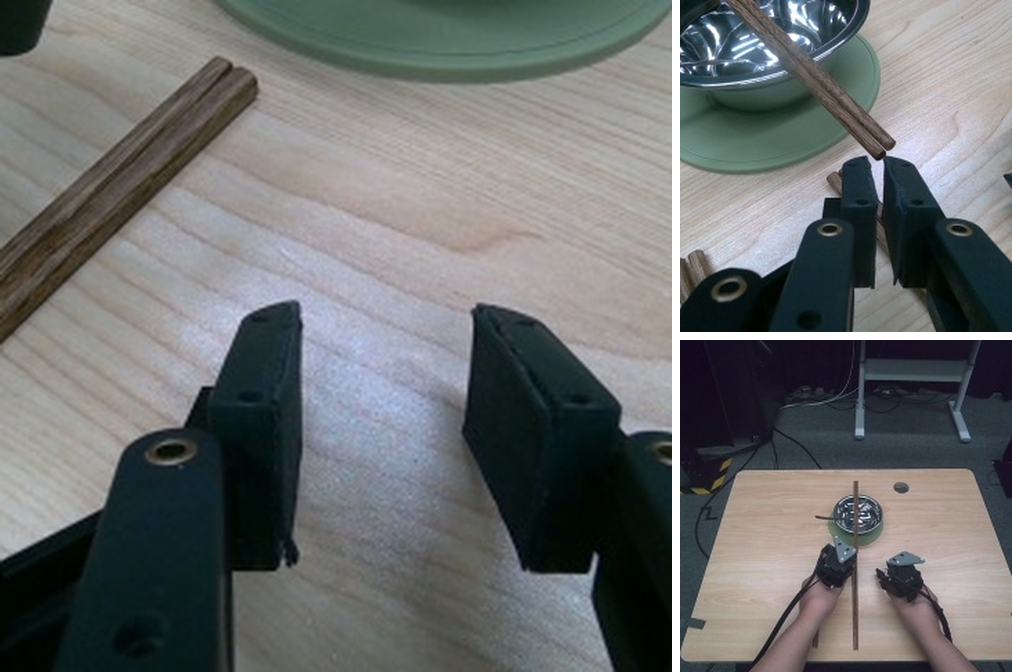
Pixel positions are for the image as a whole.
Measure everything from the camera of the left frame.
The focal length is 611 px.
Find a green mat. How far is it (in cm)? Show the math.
Position in the image: (446, 34)
Opposite edges: (273, 42), (639, 42)
Apparent size = 639 - 273 = 366 px
True size ≈ 10.2 cm
Depth = focal length × true size / apparent size = 611 × 10.2 / 366 = 17.0 cm
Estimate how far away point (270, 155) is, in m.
0.14
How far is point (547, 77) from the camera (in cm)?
16.1
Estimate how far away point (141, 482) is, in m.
0.06
